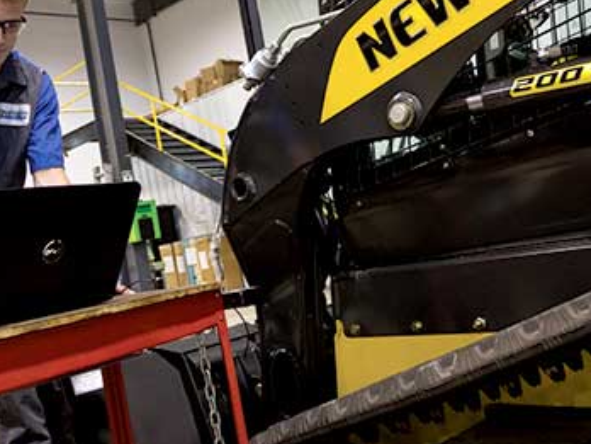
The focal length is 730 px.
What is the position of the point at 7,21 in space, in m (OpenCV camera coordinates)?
(-0.87, -0.61, 2.09)

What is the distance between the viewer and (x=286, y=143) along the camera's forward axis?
66.4 inches

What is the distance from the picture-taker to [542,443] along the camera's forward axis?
141 centimetres

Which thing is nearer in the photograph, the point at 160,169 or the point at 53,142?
the point at 53,142

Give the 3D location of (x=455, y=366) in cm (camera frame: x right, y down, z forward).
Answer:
(27, 25, 135)

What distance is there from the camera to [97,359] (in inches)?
57.7

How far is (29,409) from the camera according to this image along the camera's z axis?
2.23 m

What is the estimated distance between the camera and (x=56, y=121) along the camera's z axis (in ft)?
8.43

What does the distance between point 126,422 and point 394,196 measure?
100 centimetres

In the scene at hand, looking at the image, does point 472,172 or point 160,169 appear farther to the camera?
point 160,169

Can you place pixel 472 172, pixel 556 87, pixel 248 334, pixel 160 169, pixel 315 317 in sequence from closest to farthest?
pixel 556 87 < pixel 472 172 < pixel 315 317 < pixel 248 334 < pixel 160 169

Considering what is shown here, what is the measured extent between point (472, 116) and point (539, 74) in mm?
156

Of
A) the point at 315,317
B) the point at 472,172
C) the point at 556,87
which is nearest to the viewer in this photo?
the point at 556,87

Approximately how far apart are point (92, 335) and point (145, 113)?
46.9 feet

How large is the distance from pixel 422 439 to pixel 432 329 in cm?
27

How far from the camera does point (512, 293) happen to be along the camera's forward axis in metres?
1.49

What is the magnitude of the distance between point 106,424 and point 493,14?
1534mm

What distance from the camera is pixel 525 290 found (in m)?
1.47

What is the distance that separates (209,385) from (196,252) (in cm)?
926

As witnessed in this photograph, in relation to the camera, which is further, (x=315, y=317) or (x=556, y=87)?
(x=315, y=317)

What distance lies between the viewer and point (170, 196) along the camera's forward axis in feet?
43.1

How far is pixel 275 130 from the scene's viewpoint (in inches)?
67.0

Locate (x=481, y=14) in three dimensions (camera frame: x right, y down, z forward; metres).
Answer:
(0.35, -0.39, 1.40)
